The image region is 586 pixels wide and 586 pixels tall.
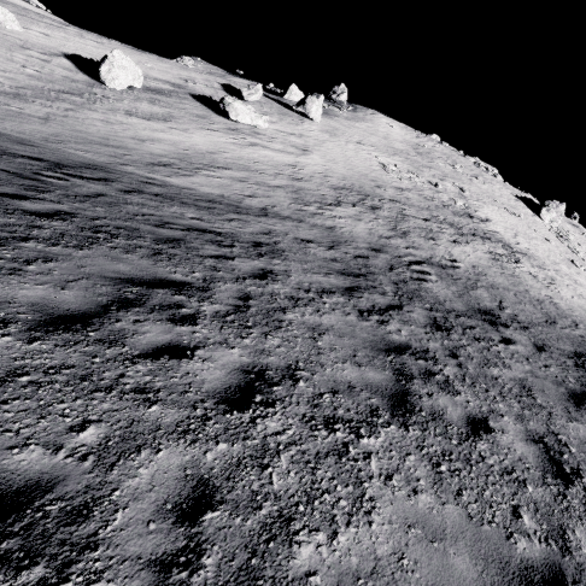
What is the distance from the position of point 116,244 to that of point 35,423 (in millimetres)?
4677

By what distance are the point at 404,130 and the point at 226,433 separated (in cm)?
6383

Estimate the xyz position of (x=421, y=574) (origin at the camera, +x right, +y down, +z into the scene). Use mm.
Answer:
(969, 2091, 2893)

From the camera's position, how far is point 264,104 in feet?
116

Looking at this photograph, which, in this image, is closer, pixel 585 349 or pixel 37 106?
pixel 585 349

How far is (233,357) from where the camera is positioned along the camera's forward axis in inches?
193

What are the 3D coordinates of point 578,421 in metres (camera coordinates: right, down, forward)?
(4.89, 2.19, 6.29)

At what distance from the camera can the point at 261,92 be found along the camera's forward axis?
33269mm

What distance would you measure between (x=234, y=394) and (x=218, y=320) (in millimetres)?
1726

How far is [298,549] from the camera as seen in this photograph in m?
2.81

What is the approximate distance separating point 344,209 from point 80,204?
12.2 m

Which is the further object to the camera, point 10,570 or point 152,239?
point 152,239

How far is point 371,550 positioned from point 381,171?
32.7 m

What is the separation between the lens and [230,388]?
429 cm

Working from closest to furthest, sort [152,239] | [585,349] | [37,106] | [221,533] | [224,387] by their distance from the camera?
[221,533] → [224,387] → [152,239] → [585,349] → [37,106]

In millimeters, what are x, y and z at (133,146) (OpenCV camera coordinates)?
(-6865, -6418, 17194)

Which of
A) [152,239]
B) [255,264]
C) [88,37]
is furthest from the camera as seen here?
[88,37]

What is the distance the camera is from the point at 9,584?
2.21 metres

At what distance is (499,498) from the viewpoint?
3920mm

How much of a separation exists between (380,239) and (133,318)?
1258 centimetres

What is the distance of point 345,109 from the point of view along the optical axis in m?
56.4

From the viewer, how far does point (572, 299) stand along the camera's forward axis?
691 inches

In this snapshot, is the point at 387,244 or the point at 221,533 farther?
the point at 387,244
